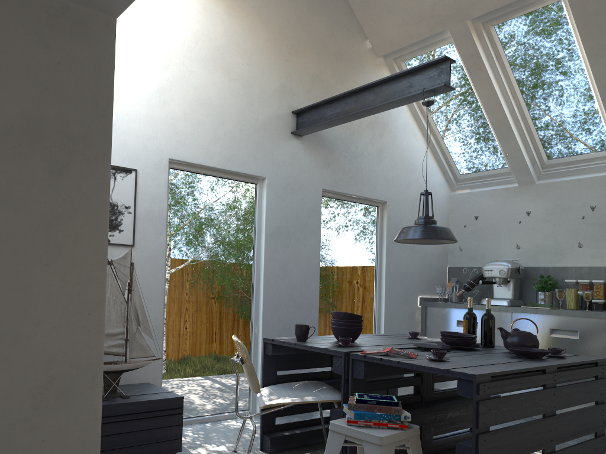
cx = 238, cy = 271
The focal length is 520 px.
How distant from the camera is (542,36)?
458 centimetres

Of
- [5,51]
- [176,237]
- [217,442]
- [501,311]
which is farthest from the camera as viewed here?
[501,311]

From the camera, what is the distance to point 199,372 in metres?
4.32

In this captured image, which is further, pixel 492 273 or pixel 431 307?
pixel 431 307

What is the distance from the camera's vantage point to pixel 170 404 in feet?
11.0

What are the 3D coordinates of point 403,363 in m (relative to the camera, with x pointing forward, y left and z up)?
(2.70, -0.85, -0.48)

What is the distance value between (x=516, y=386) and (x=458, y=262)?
3868 mm

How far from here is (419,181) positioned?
5.94m

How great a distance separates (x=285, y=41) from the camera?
15.6ft

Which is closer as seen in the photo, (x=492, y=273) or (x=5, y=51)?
(x=5, y=51)

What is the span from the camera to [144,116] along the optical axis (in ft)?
12.9

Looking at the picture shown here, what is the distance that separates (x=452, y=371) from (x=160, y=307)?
2.24 m

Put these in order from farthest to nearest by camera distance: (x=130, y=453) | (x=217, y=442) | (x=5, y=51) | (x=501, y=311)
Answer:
(x=501, y=311), (x=217, y=442), (x=130, y=453), (x=5, y=51)

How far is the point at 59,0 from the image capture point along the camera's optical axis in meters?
1.79

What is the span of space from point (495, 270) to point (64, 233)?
16.0 ft

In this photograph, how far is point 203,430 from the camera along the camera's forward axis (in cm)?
408

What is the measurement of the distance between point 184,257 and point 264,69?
1866mm

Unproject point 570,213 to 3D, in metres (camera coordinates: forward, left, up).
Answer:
(5.20, -3.34, 0.58)

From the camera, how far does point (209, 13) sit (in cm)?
428

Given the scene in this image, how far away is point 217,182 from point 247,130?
0.54m

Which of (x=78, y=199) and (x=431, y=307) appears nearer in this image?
(x=78, y=199)

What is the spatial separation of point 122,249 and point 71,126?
2062 millimetres

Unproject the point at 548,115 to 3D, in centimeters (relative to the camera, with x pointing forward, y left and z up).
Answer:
(506, -304, 152)
